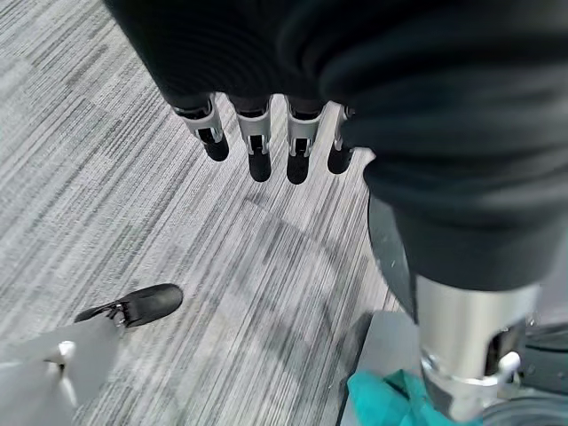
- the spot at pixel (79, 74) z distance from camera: 0.511 m
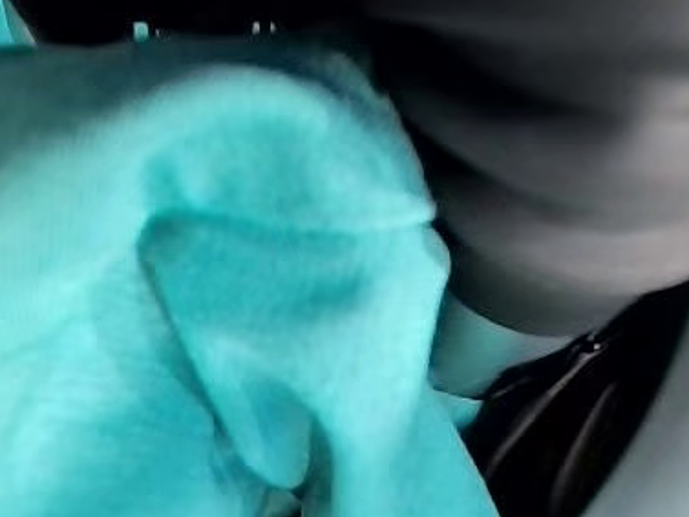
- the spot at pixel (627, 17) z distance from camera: 0.049 m
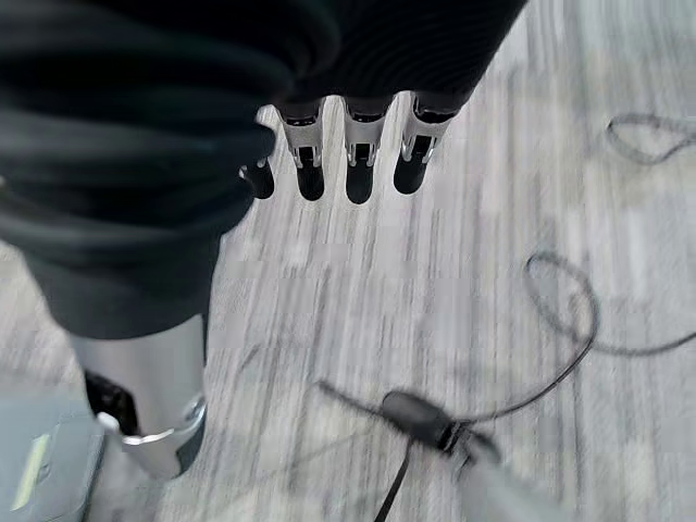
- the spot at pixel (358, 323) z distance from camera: 0.598 m
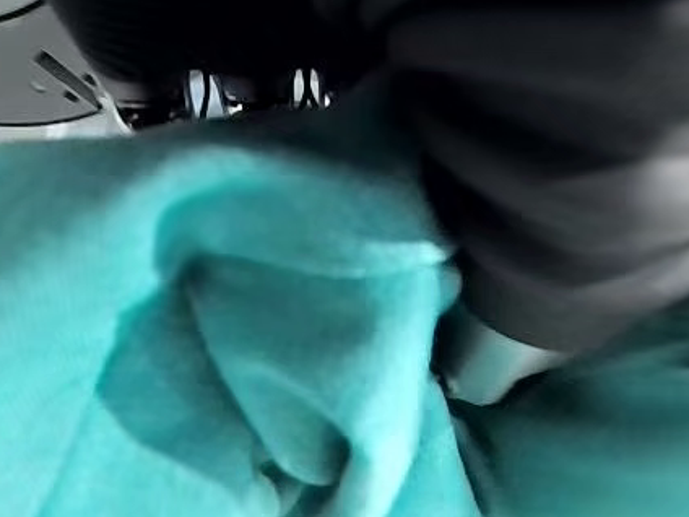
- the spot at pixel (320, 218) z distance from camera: 0.071 m
